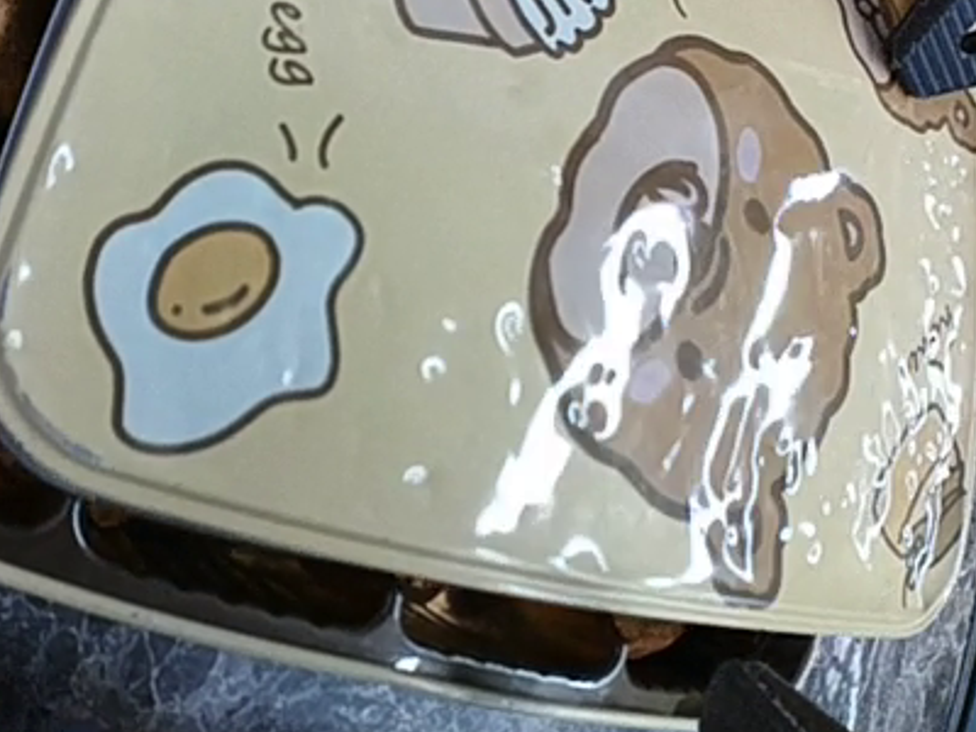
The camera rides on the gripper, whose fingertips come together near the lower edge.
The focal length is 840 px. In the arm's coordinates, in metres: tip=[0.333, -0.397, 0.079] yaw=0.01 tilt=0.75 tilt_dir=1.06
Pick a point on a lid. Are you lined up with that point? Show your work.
Lid: at (477, 218)
Spot straight below the gripper: (367, 715)
Gap right in the picture ≈ 0.010 m
Gap up in the picture ≈ 0.062 m
Picture right, in the arm's axes = (cos(yaw), sin(yaw)) = (cos(0.01), sin(0.01)) = (1.000, 0.010)
Picture up, in the arm's axes = (-sin(yaw), cos(yaw)) = (-0.010, 1.000)
Move = gap right × picture right + gap up × picture up = 0.010 × (1.000, 0.010) + 0.062 × (-0.010, 1.000) = (0.009, 0.062) m
New position = tip + move = (0.333, -0.397) + (0.009, 0.062) = (0.342, -0.335) m
Length of the move = √(0.009² + 0.062²) = 0.063 m
Lined up (within 0.02 m)? 0.063 ≥ 0.02, so no
